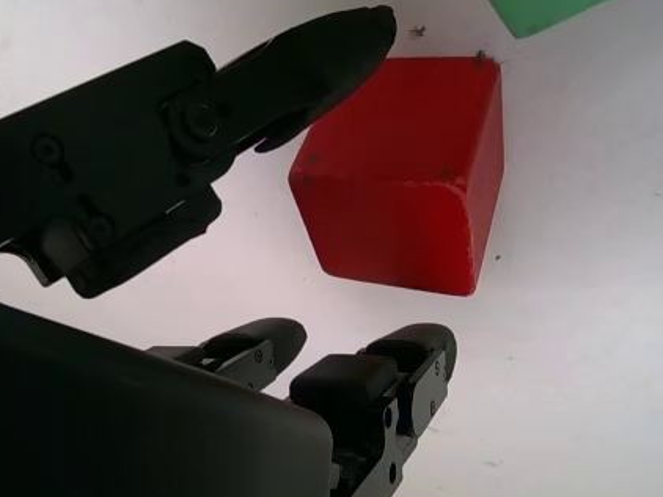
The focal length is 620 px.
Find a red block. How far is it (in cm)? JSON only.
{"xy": [399, 176], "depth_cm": 15.1}
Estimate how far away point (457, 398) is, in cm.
34.0
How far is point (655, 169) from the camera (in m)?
0.177
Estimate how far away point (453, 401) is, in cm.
34.3
